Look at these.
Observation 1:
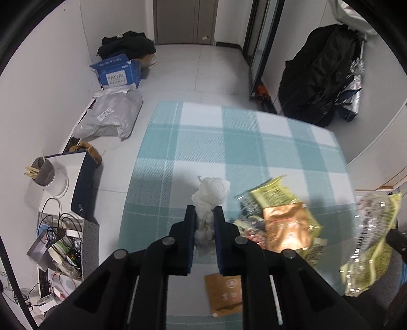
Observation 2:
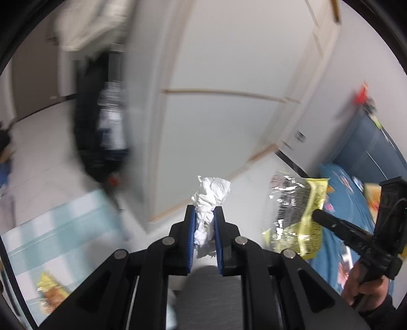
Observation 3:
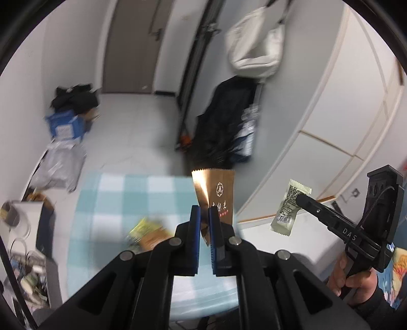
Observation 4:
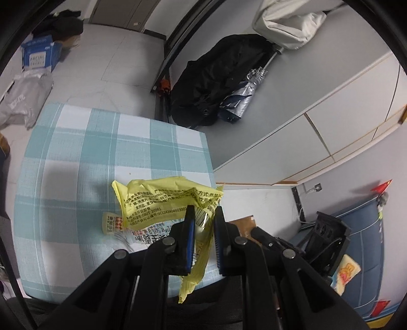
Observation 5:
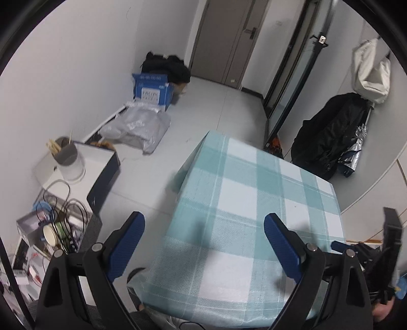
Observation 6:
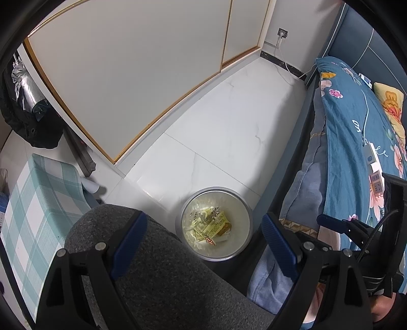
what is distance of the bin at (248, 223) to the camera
roughly 404mm

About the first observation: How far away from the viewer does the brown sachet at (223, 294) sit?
roughly 147mm

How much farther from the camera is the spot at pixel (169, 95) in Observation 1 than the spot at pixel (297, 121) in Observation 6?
192mm

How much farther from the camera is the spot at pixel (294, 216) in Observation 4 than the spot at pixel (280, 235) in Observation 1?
1402mm

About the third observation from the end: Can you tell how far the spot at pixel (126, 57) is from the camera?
roughly 1002mm

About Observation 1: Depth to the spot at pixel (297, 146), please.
roughly 264mm

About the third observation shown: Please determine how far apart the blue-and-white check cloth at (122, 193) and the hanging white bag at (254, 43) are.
roughly 619mm

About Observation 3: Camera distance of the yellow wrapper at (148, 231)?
roughly 319mm

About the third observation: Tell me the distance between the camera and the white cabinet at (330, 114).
roughly 375mm

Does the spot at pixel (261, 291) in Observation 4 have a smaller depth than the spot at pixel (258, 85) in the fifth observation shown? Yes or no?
yes

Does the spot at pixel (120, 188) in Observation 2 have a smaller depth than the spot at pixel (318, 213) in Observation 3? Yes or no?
no

